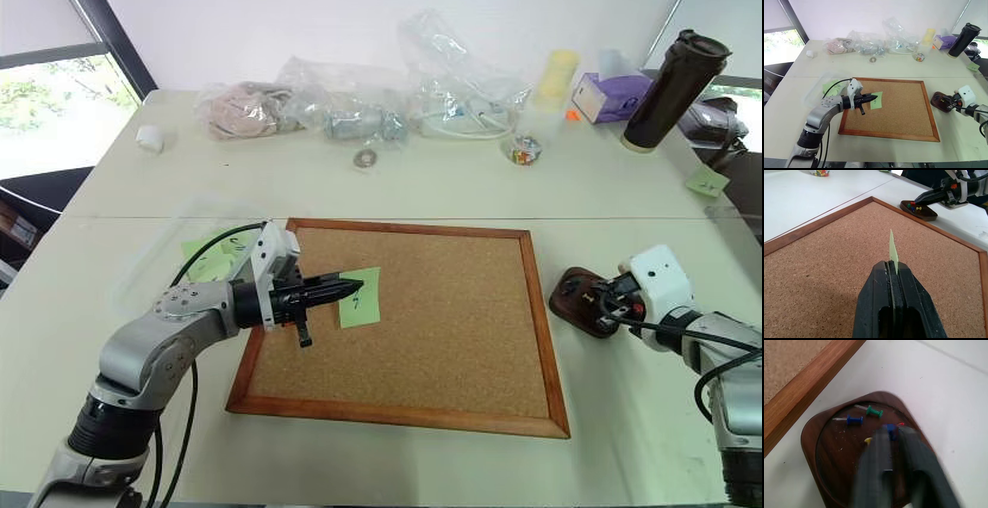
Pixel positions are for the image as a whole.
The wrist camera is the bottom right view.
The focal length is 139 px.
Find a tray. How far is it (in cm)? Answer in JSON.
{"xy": [838, 452], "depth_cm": 11.0}
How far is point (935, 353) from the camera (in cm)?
18.2
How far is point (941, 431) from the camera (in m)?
0.136
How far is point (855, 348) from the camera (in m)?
0.151
